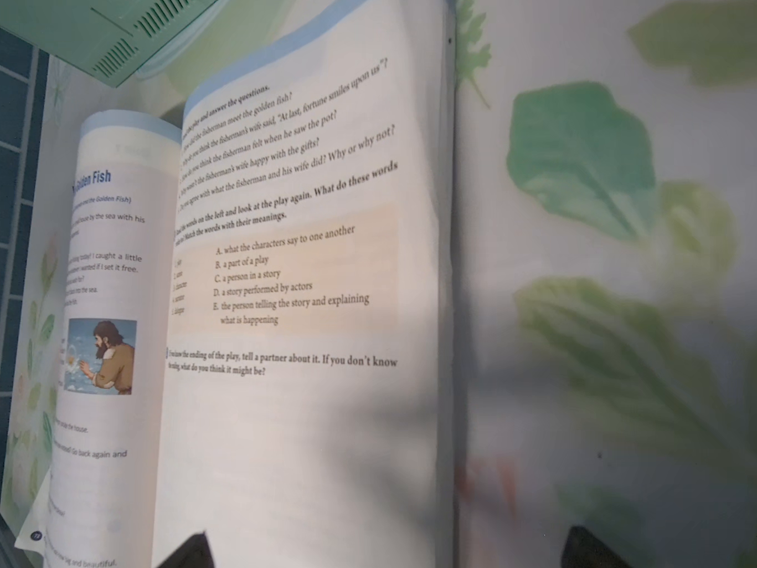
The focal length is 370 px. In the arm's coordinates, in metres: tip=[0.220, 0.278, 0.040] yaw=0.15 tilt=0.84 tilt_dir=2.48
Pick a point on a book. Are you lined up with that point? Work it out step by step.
Book: at (248, 420)
Where the gripper would land if it went straight down: (423, 512)
Error right in the picture ≈ -0.073 m
Error up in the picture ≈ 0.021 m
Picture right, in the arm's axes = (cos(yaw), sin(yaw)) = (cos(0.15), sin(0.15)) = (0.989, 0.149)
Picture up, in the arm's axes = (-sin(yaw), cos(yaw)) = (-0.149, 0.989)
Move = error right × picture right + error up × picture up = -0.073 × (0.989, 0.149) + 0.021 × (-0.149, 0.989) = (-0.075, 0.010) m
New position = tip + move = (0.220, 0.278) + (-0.075, 0.010) = (0.145, 0.288) m
Distance to move = √((-0.075)² + 0.010²) = 0.076 m
Lined up (within 0.02 m)? 0.076 ≥ 0.02, so no
